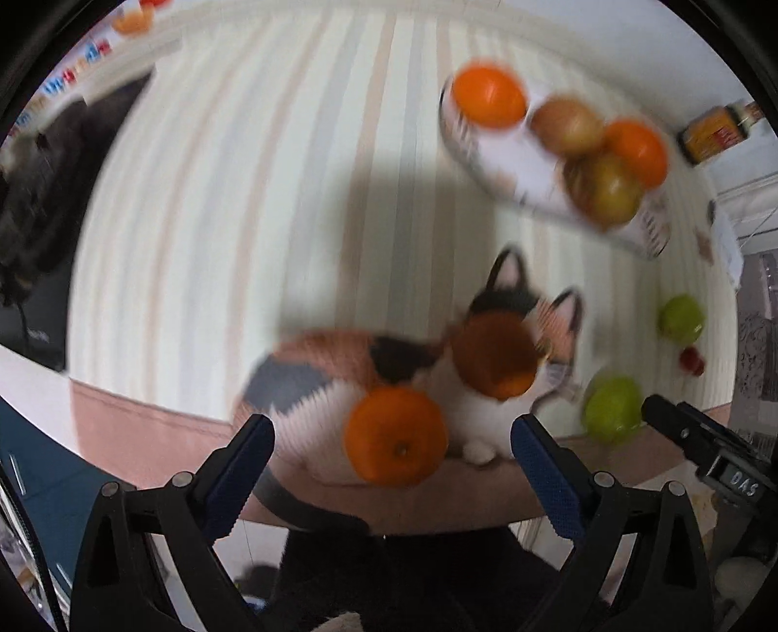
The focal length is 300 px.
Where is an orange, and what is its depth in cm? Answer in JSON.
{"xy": [397, 438], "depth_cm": 15.1}
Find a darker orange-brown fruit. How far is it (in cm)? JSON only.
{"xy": [496, 355], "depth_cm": 15.8}
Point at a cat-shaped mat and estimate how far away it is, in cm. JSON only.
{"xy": [414, 379], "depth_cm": 19.9}
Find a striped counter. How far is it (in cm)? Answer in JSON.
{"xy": [243, 195], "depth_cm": 19.1}
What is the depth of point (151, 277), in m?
0.181
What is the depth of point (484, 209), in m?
0.208
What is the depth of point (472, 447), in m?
0.202
